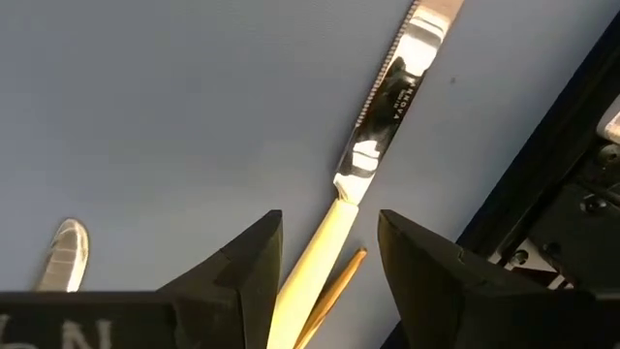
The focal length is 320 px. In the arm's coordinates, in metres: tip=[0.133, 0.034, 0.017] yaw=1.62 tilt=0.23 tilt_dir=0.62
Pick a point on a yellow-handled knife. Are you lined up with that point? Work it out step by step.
Yellow-handled knife: at (373, 160)
Where the gripper would land: (323, 175)
Offset right in the picture ≈ 0.021 m
Offset up in the picture ≈ 0.007 m
Picture right, in the arm's axes = (cos(yaw), sin(yaw)) = (cos(1.62), sin(1.62)) = (-0.049, 0.999)
Picture up, in the arm's axes = (-sin(yaw), cos(yaw)) = (-0.999, -0.049)
Move = offset right × picture right + offset up × picture up = 0.021 × (-0.049, 0.999) + 0.007 × (-0.999, -0.049) = (-0.008, 0.021) m
Goal = tip + move = (0.133, 0.034) + (-0.008, 0.021) = (0.125, 0.055) m
Length of the move = √((-0.008)² + 0.021²) = 0.022 m
Lined up (within 0.02 m)? 0.022 ≥ 0.02, so no
